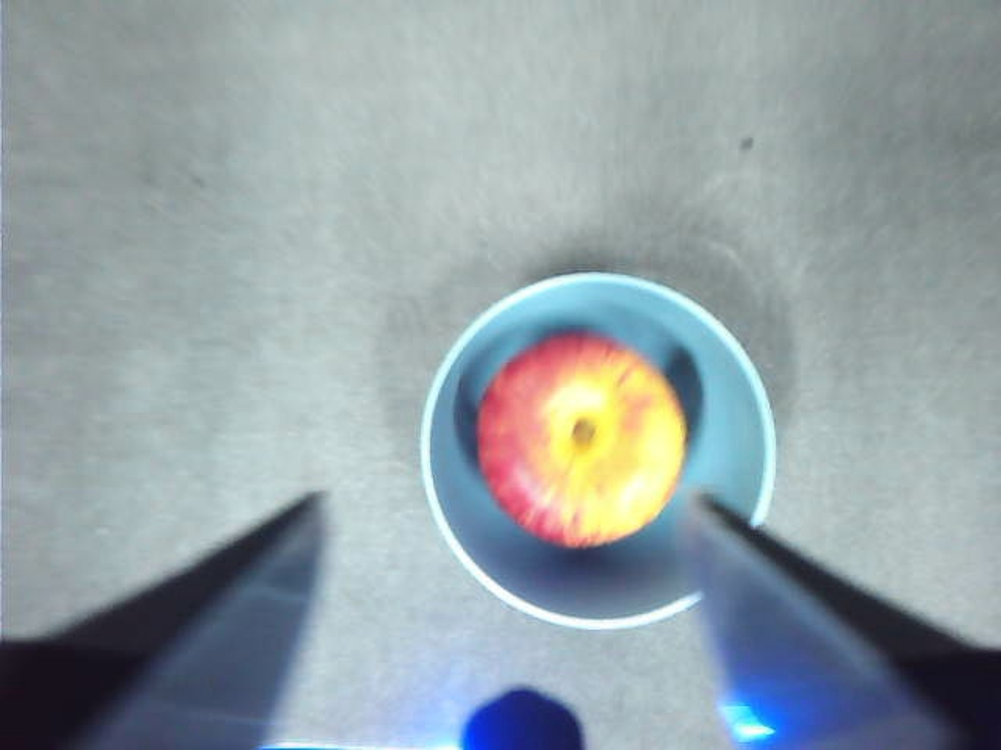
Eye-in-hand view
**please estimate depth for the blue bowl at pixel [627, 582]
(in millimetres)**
Roughly 256 millimetres

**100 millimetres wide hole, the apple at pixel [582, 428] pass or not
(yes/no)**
Yes

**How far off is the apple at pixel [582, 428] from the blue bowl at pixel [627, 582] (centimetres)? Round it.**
Roughly 6 centimetres

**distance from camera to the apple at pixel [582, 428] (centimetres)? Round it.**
Roughly 24 centimetres

